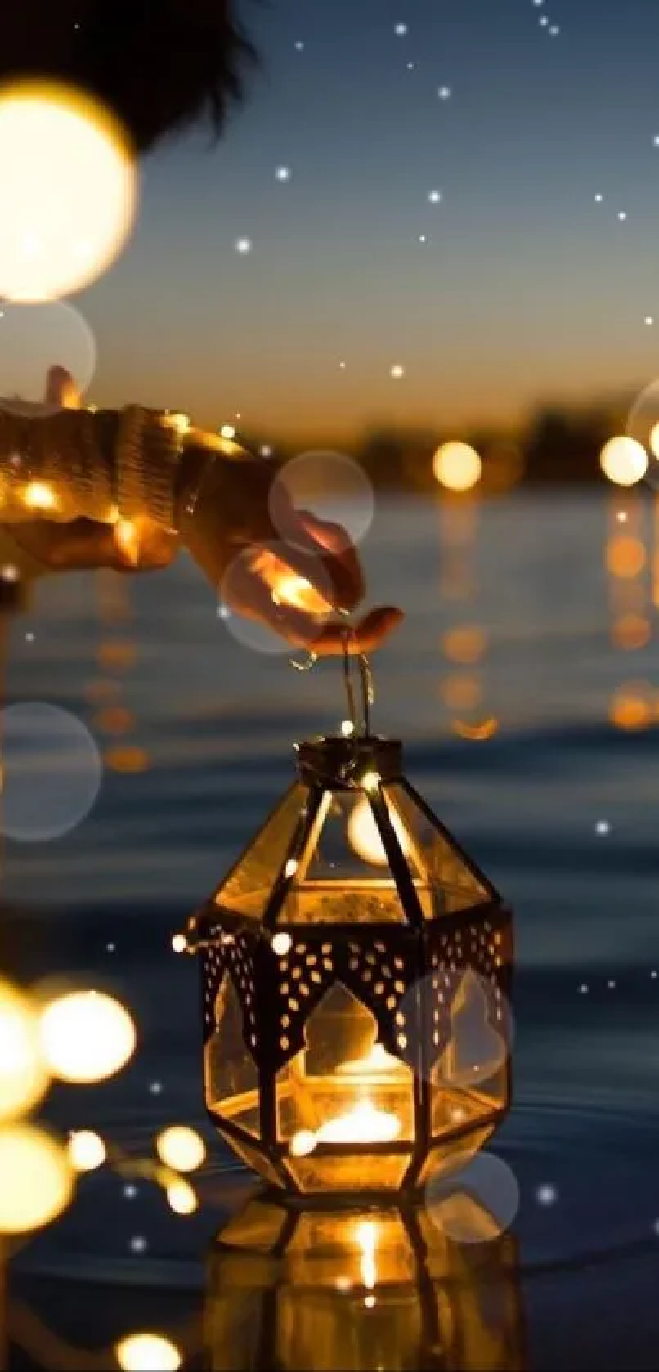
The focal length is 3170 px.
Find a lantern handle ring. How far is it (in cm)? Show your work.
Location: (363, 686)
Edges: (349, 625), (363, 736)
Apparent span = √((363 − 349)² + (736 − 625)²) = 112 px
Physical span ≈ 5.7 cm
Distance from the camera = focal length × physical span ÷ apparent span = 3170 × 5.7 ÷ 112 = 161.3 cm
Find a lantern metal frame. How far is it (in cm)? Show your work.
Location: (354, 967)
Edges: (349, 1192), (363, 677)
Apparent span = √((363 − 349)² + (1192 − 677)²) = 515 px
Physical span ≈ 24.6 cm
Distance from the camera = focal length × physical span ÷ apparent span = 3170 × 24.6 ÷ 515 = 151.4 cm
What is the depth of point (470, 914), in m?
1.526
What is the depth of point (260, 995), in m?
1.507
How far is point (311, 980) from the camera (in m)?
1.505
